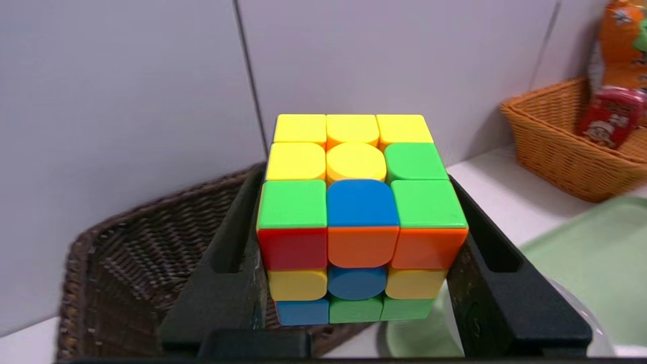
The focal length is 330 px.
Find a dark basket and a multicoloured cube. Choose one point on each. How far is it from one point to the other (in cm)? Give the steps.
Dark basket: pixel (133, 257), depth: about 30.4 cm
Multicoloured cube: pixel (362, 224), depth: about 9.0 cm
Offset in the image plane: about 19.7 cm
Depth offset = 30.4 - 9.0 = 21.4 cm
Total distance = sqrt(offset in the image plane^2 + depth offset^2) = sqrt(19.7^2 + 21.4^2) = 29.1 cm
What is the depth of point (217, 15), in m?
0.253
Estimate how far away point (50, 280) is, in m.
0.321
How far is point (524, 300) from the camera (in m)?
0.074
